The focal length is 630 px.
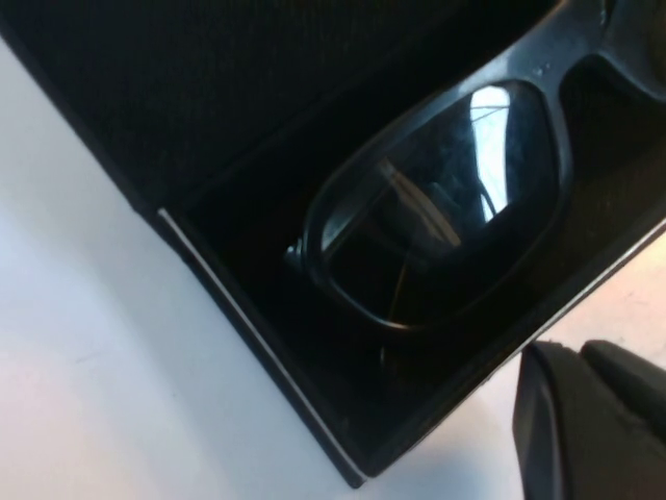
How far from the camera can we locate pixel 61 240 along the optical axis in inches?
6.49

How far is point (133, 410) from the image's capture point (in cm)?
15.1

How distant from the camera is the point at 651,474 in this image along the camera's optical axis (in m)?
0.07

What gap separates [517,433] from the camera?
0.12 metres

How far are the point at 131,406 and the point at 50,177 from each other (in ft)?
0.22

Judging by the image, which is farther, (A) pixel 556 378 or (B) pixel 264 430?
(B) pixel 264 430

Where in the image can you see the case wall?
(259, 353)

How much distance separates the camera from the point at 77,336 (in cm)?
15.7

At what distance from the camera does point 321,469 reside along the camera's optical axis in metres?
0.14

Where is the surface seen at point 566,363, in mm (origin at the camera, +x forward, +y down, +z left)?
(101, 17, -38)

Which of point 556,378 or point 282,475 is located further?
point 282,475

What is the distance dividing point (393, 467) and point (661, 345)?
0.221ft

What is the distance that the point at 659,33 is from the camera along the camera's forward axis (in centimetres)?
13.2

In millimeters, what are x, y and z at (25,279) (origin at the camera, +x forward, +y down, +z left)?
(162, 5, 78)

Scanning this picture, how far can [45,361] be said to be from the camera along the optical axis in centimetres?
15.6

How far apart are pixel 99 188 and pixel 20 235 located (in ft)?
0.08
